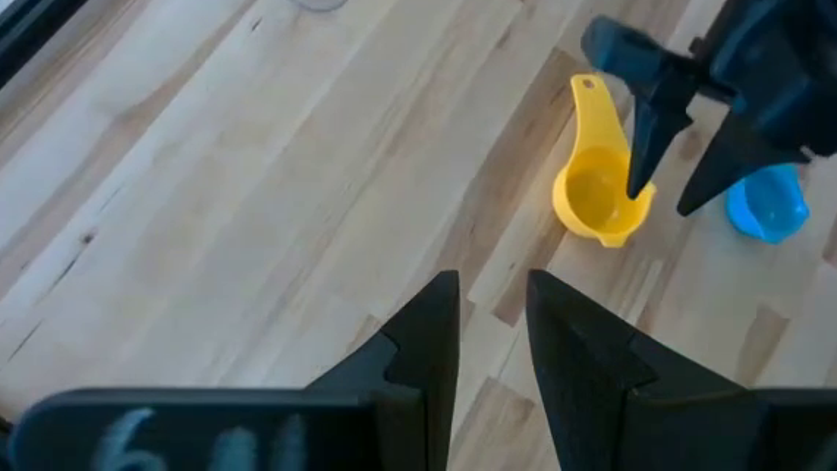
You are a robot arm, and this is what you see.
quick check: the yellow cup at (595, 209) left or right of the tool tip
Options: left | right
right
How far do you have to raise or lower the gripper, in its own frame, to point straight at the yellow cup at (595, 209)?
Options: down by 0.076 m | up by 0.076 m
down by 0.076 m
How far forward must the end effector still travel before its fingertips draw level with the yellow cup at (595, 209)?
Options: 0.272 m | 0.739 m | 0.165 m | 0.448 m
0.272 m
